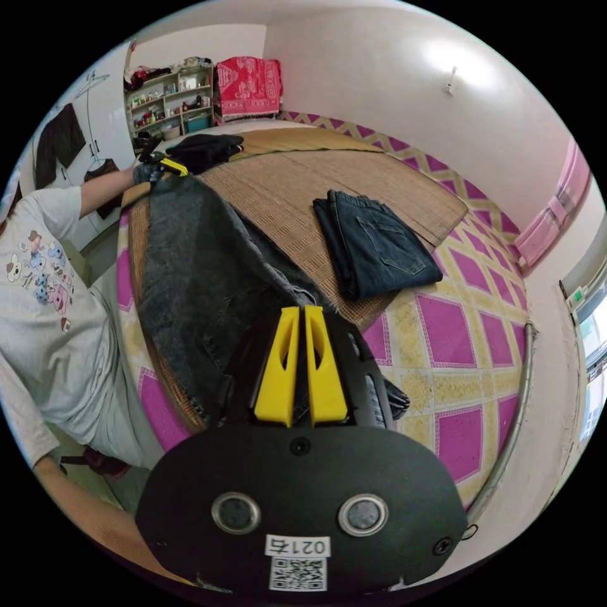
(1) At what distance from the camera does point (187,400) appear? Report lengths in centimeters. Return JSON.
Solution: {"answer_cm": 24.8}
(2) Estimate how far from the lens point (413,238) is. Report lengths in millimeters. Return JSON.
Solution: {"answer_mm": 485}
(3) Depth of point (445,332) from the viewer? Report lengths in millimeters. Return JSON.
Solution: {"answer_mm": 383}
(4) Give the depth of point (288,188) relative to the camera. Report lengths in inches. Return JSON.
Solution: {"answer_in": 23.7}
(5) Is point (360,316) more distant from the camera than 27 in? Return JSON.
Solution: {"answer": false}
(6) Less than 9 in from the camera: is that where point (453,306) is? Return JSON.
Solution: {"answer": false}
